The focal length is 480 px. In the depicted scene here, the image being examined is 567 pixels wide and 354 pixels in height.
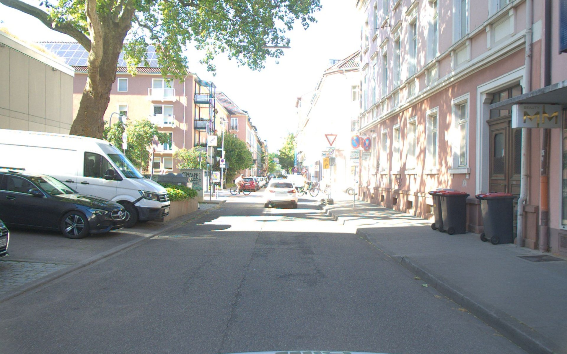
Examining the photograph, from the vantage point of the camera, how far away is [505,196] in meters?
10.3

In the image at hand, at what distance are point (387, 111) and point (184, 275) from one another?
56.6 feet

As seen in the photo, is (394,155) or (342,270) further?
(394,155)

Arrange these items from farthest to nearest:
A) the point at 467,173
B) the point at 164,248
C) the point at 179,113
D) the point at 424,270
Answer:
the point at 179,113 > the point at 467,173 > the point at 164,248 > the point at 424,270

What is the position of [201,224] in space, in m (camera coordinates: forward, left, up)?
(16.88, 3.06, -1.68)

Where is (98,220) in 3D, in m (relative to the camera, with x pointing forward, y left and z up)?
(11.43, 4.56, -1.06)

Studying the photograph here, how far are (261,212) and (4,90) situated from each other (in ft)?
41.4

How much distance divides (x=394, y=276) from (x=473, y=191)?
6.03 meters

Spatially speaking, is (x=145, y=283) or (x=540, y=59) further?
(x=540, y=59)

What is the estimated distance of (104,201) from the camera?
12120 mm

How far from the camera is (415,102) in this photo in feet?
59.9

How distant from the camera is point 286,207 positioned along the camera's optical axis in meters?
25.9

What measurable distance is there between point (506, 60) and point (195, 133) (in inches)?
1821

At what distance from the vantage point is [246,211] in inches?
910

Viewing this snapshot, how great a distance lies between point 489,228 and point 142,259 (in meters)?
7.45

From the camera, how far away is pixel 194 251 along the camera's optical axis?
10394mm

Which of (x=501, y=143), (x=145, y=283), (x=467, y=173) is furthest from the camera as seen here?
(x=467, y=173)

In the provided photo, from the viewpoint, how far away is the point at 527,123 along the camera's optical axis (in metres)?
8.57

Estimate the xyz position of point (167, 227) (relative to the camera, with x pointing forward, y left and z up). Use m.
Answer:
(15.38, 3.89, -1.62)

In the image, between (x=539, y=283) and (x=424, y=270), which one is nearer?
(x=539, y=283)

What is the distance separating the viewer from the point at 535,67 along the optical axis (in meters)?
9.71

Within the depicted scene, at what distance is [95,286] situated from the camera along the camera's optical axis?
694 cm

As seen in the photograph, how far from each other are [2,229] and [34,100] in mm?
18709
